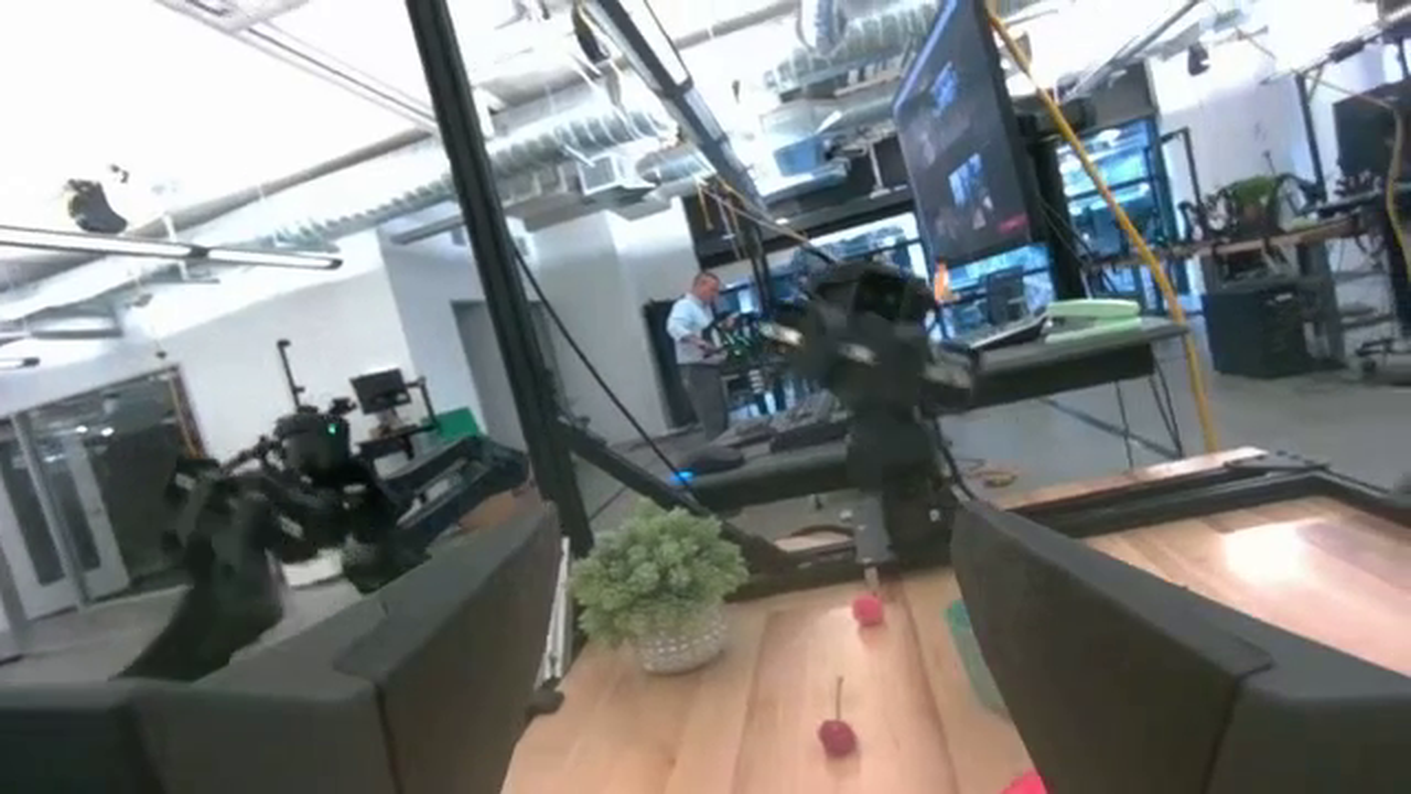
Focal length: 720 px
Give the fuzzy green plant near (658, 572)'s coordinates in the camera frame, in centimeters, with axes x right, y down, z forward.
[-3.4, 14.1, 59.3]

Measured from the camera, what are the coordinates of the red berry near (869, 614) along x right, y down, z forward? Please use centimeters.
[15.0, 18.6, 62.8]

